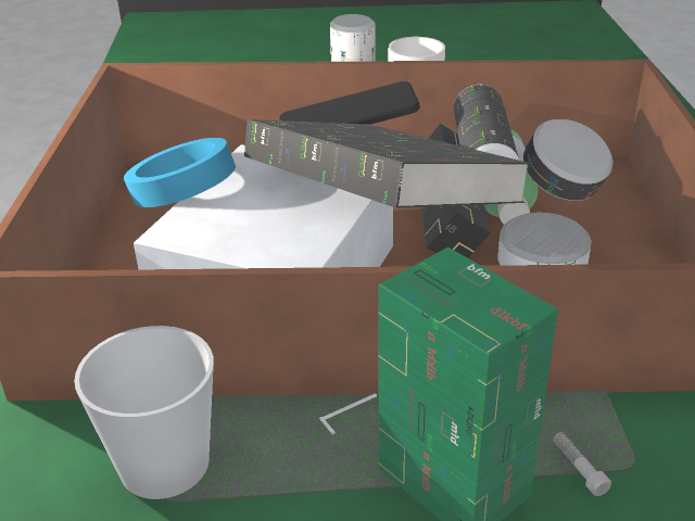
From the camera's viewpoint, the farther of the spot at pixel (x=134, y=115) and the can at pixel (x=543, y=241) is the spot at pixel (x=134, y=115).
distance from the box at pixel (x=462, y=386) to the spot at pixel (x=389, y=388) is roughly 7.5 cm
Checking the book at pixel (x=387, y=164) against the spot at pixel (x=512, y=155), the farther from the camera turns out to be the spot at pixel (x=512, y=155).
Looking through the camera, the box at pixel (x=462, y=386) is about 50.1 cm away.
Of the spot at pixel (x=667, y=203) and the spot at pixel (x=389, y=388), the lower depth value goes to the spot at pixel (x=389, y=388).
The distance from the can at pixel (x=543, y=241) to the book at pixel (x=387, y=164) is 22.6 cm.
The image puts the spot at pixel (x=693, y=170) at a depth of 79.8 cm.
